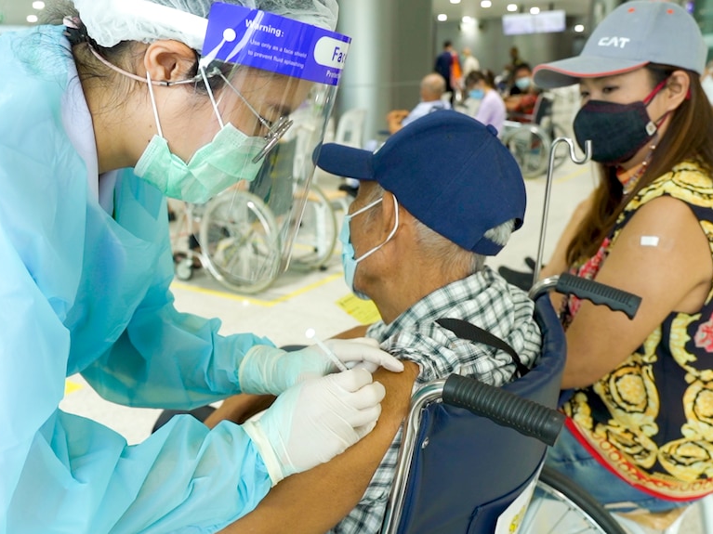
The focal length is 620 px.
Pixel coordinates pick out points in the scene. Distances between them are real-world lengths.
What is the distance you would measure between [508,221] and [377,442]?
447mm

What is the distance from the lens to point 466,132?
102 centimetres

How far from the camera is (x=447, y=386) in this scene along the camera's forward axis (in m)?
0.70

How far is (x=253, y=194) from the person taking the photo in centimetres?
112

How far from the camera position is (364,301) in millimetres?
1526

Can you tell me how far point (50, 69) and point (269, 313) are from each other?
8.65 ft

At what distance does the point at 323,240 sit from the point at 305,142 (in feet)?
9.69

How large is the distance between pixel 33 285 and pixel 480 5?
6.05m

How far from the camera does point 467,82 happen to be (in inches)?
261

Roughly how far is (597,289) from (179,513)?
0.76 meters

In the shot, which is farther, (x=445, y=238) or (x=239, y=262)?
(x=239, y=262)

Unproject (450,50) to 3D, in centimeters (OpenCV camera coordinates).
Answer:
(104, -239, 683)

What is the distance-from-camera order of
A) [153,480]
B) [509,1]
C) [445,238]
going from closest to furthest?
[153,480] < [445,238] < [509,1]

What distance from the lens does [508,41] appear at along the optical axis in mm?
7708

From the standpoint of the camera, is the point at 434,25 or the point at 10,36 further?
the point at 434,25

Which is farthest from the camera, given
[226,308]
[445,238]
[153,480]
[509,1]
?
[509,1]

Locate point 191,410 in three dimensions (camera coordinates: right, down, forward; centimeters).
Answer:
(-37, 32, 138)

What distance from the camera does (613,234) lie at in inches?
53.7

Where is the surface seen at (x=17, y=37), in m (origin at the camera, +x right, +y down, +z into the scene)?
(-0.47, -0.32, 0.85)

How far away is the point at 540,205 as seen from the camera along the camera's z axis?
570cm

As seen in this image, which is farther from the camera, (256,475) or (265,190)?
(265,190)

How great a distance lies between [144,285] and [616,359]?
0.90 meters

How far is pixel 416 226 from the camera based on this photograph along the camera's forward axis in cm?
106
